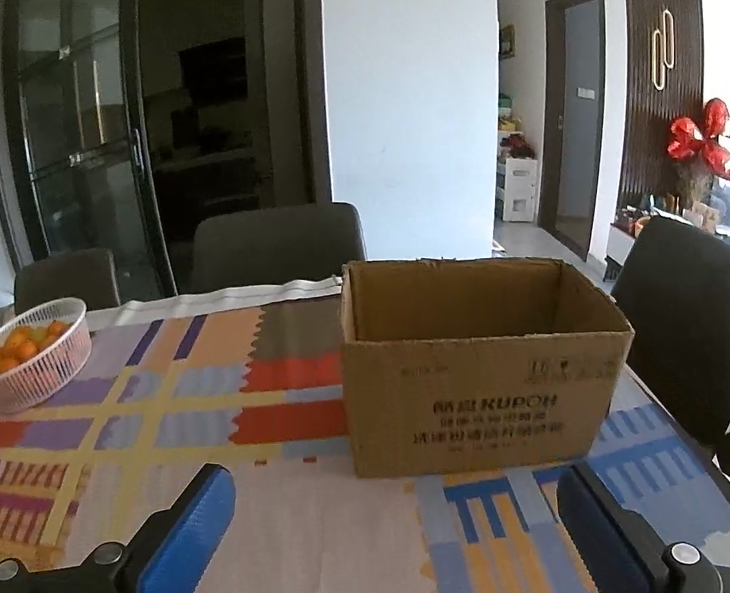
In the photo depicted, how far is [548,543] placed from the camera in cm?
26.2

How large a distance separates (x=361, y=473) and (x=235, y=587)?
150 mm

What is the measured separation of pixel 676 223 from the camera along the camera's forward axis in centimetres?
68.2

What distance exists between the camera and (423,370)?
0.929 feet

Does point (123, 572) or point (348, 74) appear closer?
point (123, 572)

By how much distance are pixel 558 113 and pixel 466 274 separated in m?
3.391

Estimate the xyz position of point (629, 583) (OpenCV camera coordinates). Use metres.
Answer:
(0.054, 0.058, 0.057)

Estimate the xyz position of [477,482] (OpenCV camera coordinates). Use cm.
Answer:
(9.9, 16.3, 32.9)

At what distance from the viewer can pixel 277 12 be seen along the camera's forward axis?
4.088 ft

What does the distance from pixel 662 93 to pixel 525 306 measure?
97.96 inches

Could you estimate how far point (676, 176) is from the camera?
81.20 inches

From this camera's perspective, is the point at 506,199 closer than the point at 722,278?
No

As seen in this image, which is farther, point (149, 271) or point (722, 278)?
point (149, 271)

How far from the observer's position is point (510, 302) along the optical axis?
413 millimetres

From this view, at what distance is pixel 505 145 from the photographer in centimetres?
348.0

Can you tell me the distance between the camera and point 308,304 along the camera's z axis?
66.6cm

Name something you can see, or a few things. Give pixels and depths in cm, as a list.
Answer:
- tabletop (333,542): 28.7 cm
- box (485,380): 28.6 cm

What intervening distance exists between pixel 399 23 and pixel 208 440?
52.50 inches
